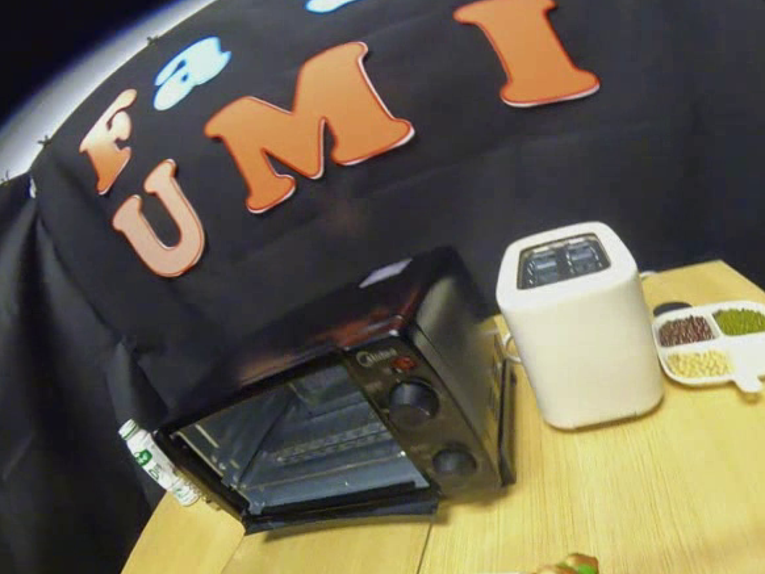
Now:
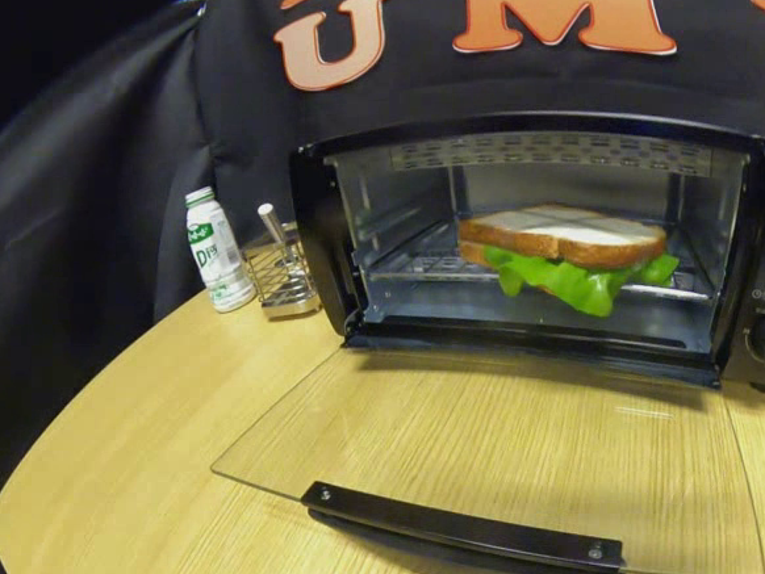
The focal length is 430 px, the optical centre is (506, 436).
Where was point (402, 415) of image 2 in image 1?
[283, 570]
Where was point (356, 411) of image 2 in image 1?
[268, 570]
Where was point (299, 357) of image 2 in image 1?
[231, 540]
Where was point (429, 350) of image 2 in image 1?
[285, 525]
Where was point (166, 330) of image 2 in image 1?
[157, 520]
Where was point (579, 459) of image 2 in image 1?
out of view
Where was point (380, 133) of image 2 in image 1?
[182, 422]
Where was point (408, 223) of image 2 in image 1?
[251, 434]
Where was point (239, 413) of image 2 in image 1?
out of view
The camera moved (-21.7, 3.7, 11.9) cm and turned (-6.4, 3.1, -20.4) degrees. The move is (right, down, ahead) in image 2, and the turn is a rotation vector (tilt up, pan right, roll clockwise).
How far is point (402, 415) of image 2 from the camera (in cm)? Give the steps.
Match in image 1: (283, 570)
Lens distortion: too large to triangulate
Depth ≈ 25.2 cm
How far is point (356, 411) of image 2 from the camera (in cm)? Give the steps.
Match in image 1: (268, 570)
Lens distortion: too large to triangulate
Depth ≈ 25.8 cm
